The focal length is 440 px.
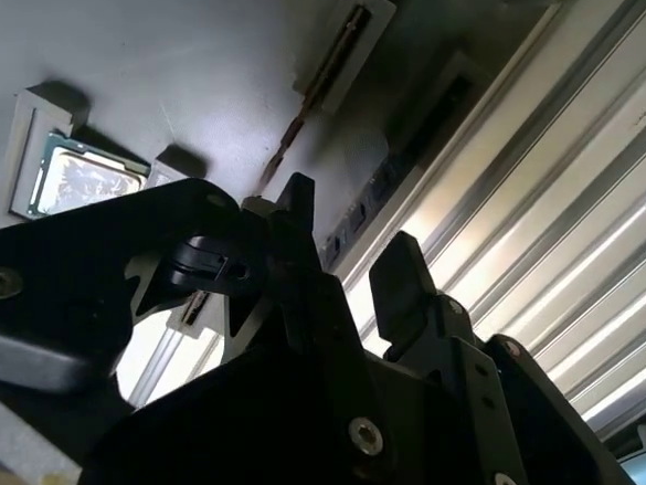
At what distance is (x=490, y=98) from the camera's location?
0.159 meters

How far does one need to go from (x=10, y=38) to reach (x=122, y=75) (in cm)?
3.7

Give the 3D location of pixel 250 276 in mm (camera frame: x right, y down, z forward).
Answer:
(-17, 8, 104)

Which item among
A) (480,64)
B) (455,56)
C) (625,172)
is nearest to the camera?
(455,56)

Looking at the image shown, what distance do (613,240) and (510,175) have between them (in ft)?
0.194

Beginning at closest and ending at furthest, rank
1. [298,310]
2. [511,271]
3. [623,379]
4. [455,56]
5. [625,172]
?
[298,310] < [455,56] < [625,172] < [511,271] < [623,379]

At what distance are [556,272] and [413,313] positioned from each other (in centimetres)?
10.7

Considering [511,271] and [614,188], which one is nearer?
[614,188]

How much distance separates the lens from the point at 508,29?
143 millimetres

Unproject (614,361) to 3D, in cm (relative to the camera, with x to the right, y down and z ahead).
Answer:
(15.1, 6.2, 22.1)

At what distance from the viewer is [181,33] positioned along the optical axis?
14.6 centimetres

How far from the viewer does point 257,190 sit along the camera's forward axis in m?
0.174

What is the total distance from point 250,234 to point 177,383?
0.544ft

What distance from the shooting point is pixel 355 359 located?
0.076 metres

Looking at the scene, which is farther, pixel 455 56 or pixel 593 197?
pixel 593 197

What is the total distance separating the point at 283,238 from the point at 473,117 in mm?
97

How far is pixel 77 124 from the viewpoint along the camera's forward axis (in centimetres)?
15.8

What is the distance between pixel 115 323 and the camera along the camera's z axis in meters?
0.069

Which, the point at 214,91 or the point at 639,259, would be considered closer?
the point at 214,91

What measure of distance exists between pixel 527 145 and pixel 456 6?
0.061 m

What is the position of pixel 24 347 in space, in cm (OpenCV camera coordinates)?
(-4.1, 1.4, 6.0)

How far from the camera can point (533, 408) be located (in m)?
0.093

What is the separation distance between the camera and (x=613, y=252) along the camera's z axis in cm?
19.0
